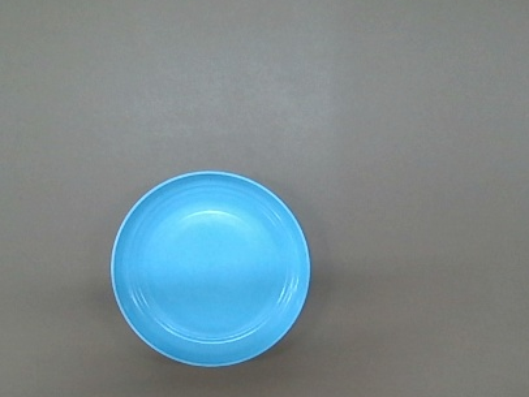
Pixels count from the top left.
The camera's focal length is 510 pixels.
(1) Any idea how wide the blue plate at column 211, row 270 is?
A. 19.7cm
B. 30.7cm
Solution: A
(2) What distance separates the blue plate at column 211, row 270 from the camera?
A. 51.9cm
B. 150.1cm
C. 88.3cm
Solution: A
